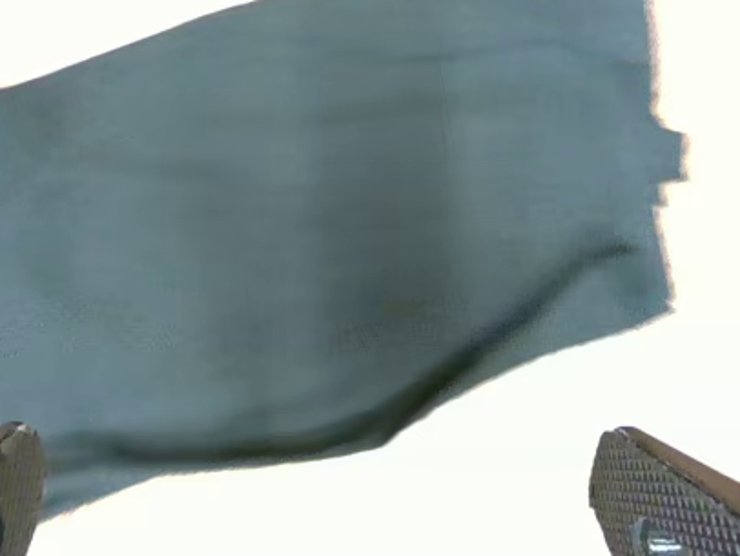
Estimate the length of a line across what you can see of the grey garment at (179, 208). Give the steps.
Real span ~ 22.1 cm
Edges: (140, 42), (239, 463)
Span in pixels = sqrt((239 - 140)**2 + (463 - 42)**2) = 432 px
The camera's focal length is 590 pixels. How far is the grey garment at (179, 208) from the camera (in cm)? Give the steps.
Depth = focal length * real span / span in pixels = 590 * 22.1 / 432 = 30.2 cm
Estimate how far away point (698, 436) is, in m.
0.327
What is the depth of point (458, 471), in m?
0.322
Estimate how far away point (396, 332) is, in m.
0.306
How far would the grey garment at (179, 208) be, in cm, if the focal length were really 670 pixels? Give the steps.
Depth = focal length * real span / span in pixels = 670 * 22.1 / 432 = 34.3 cm
